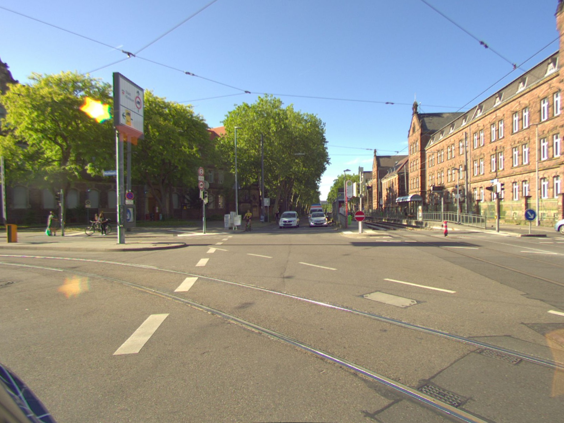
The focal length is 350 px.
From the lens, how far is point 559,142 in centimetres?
3183

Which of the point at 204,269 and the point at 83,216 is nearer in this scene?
the point at 204,269

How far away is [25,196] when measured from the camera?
145ft

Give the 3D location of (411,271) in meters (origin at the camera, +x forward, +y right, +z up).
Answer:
(8.52, 3.19, -1.42)

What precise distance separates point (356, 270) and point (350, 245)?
24.4 ft

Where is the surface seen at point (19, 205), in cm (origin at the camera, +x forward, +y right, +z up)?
(4365, -3176, 67)

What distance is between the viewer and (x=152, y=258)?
1237 centimetres

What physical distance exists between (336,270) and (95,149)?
2663 cm

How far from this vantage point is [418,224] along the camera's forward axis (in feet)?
118

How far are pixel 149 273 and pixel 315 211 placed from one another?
3497 cm

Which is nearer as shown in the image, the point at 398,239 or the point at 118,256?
the point at 118,256

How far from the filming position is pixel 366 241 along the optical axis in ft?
58.4

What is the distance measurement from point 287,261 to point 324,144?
185ft

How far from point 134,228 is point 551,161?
36558 millimetres

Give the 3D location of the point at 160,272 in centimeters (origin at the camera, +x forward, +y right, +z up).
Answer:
(944, -320, -157)

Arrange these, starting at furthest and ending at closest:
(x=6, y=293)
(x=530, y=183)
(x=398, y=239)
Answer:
(x=530, y=183) → (x=398, y=239) → (x=6, y=293)

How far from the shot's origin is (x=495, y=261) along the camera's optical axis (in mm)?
10097

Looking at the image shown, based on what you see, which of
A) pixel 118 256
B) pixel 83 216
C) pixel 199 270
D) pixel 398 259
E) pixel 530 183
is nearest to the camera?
pixel 199 270

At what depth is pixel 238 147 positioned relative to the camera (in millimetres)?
45738

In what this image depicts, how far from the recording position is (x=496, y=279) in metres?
7.34

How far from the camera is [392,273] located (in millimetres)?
8250

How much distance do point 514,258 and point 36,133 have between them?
32561 millimetres
